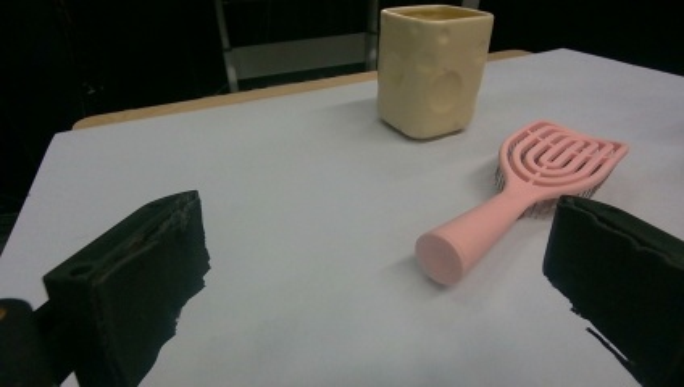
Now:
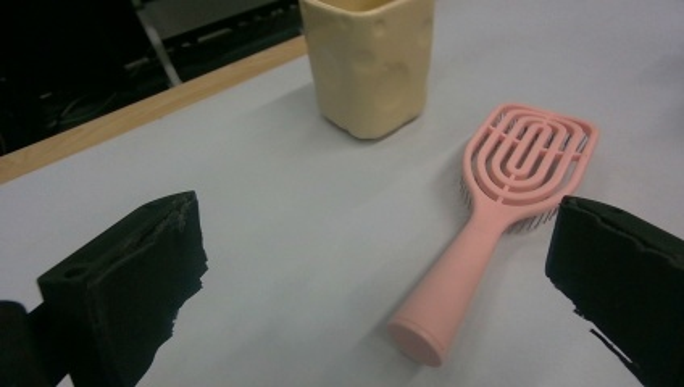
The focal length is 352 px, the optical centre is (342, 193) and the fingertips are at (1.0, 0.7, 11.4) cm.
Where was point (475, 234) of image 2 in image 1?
[505, 199]
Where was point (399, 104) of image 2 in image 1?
[449, 109]
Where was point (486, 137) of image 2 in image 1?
[523, 137]
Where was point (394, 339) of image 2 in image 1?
[420, 261]
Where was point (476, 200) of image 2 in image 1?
[509, 179]
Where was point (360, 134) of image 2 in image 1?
[411, 133]
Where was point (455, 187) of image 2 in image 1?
[490, 180]
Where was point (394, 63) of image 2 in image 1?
[451, 71]
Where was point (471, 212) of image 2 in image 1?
[503, 188]
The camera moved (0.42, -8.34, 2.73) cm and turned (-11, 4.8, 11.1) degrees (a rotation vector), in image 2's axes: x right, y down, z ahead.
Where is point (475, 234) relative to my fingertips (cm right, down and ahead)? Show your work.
Same point in image 1: (505, 199)
Lens distortion: small
With the camera's turn undone = (505, 199) rotated by (11, -4.8, -11.1) degrees = (466, 104)
Parallax in y = 104 - 234 = -130 px
Pixels from centre = 104 - 193 = -89 px
Depth = (focal length * move down - pixels from centre * move ahead) / parallax = (352 * (-8.34) - (-89) * 2.73) / (-130) = (-2935.68 - (-242.97)) / (-130) = -2692.71 / (-130) = 20.7 cm
Right of the camera = (x - centre x) * depth / focal length = (475 - 342) * 20.7 / 352 = 7.8 cm
Down from the camera = (y - centre y) * depth / focal length = (234 - 193) * 20.7 / 352 = 2.4 cm
From the fingertips = (right, down, depth) - fingertips = (7.8, 2.4, 20.7) - (1.0, 0.7, 11.4) = (6.8, 1.7, 9.3) cm
Between the fingers? no
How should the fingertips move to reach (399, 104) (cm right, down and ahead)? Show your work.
Same point in image 1: (449, 109)
Lens distortion: small
With the camera's turn undone = (449, 109) rotated by (11, -4.8, -11.1) degrees = (398, 18)
Parallax in y = 18 - 104 = -86 px
Pixels from centre = 18 - 193 = -175 px
Depth = (focal length * move down - pixels from centre * move ahead) / parallax = (352 * (-8.34) - (-175) * 2.73) / (-86) = (-2935.68 - (-477.75)) / (-86) = -2457.93 / (-86) = 28.6 cm
Right of the camera ≈ 4.7 cm
Down from the camera ≈ -7.4 cm
From the fingertips = (right, down, depth) - fingertips = (4.7, -7.4, 28.6) - (1.0, 0.7, 11.4) = (3.7, -8.1, 17.2) cm
Between the fingers? no
